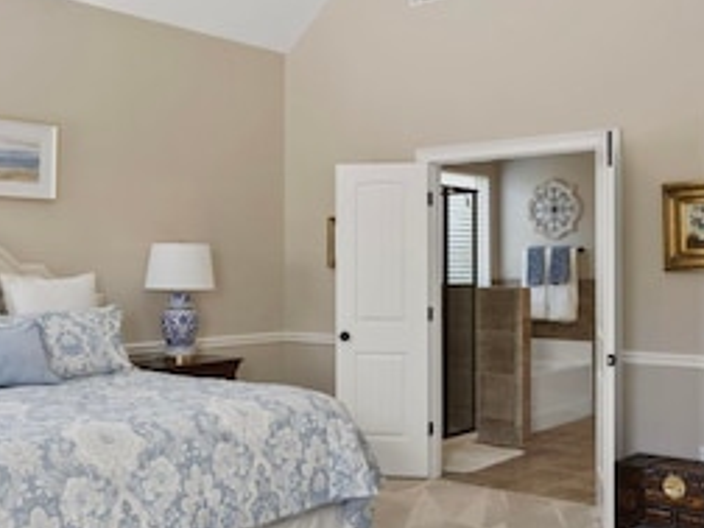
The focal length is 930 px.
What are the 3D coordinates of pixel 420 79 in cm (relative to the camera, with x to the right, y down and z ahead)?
(45, -119, 599)

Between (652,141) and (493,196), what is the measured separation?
384 centimetres

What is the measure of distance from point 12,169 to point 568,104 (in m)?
3.14

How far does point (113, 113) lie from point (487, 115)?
2278mm

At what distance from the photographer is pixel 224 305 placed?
6.37 meters

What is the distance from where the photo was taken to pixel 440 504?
5.22 metres

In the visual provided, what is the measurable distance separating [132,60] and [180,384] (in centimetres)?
245

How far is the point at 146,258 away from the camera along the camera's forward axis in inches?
233

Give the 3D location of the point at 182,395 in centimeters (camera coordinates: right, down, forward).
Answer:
(-69, 54, 387)

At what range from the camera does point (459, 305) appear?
7.31 m

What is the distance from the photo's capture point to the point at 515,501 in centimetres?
527

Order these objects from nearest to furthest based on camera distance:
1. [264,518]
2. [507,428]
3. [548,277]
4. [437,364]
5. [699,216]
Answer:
[264,518] → [699,216] → [437,364] → [507,428] → [548,277]

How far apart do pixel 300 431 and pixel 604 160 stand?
7.24 ft

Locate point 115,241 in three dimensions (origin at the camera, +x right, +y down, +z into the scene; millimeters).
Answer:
(-1421, -136, 5736)

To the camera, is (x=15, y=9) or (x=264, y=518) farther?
(x=15, y=9)

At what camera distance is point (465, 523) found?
4807 millimetres

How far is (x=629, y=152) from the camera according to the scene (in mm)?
5082

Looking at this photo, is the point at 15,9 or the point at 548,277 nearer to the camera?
the point at 15,9

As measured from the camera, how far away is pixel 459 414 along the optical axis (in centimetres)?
735

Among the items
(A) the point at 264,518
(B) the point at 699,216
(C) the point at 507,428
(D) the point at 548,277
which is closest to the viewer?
(A) the point at 264,518

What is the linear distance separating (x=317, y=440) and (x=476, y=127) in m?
2.62

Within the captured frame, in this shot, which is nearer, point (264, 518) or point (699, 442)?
point (264, 518)

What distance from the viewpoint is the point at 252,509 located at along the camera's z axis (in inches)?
138
